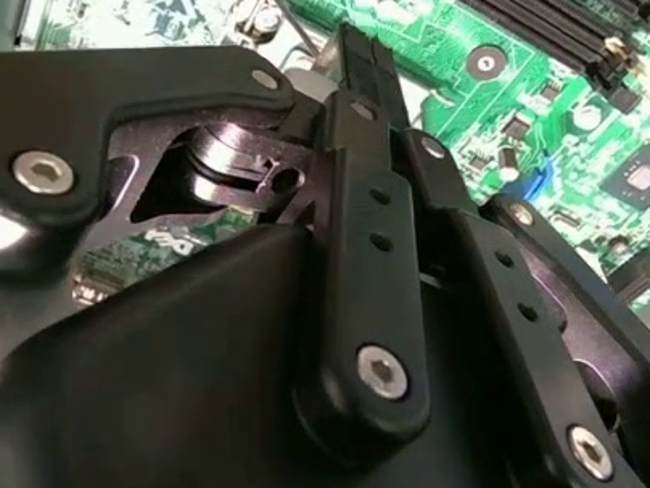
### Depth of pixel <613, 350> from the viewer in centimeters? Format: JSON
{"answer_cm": 11.3}

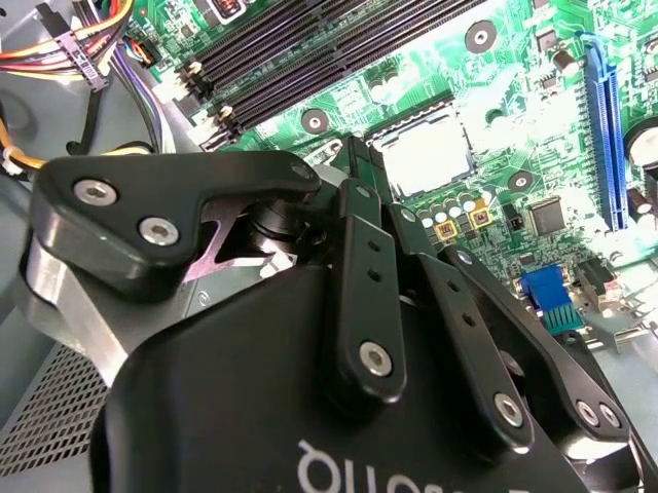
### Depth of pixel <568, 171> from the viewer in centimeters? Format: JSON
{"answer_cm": 19.7}

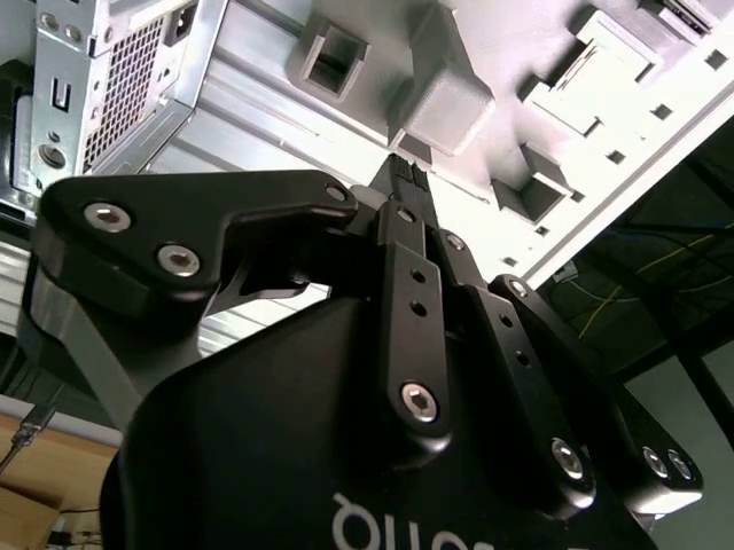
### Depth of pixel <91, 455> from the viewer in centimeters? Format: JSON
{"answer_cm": 98.8}

